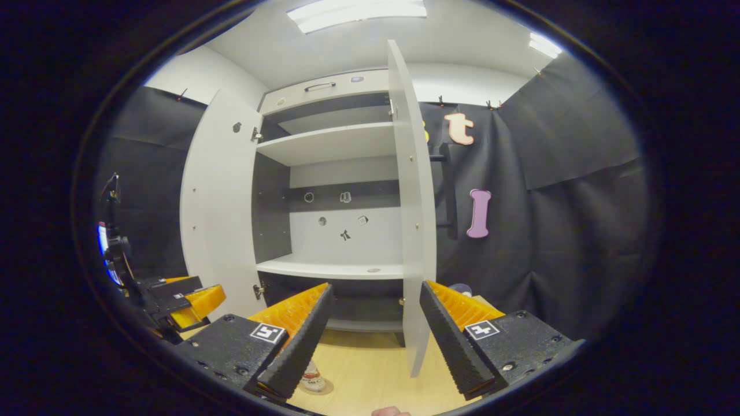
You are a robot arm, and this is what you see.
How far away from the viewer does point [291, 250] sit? 756 millimetres
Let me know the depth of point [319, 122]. 628 millimetres
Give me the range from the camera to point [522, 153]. 769 millimetres
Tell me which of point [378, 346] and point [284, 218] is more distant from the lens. point [284, 218]
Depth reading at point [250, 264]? 473 millimetres
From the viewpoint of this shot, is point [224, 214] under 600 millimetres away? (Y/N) Y
